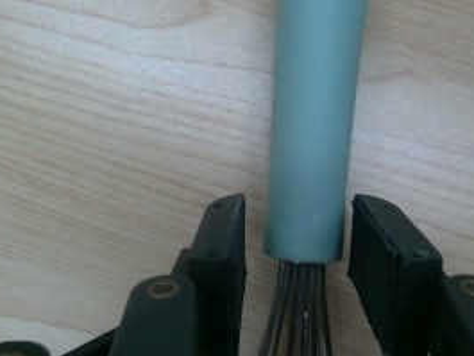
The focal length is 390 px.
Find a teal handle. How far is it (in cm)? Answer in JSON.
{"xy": [321, 24], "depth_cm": 8.1}
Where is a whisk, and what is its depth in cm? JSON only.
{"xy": [312, 133], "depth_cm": 8.5}
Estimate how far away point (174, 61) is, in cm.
12.0
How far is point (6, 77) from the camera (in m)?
0.120
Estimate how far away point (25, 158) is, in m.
0.122
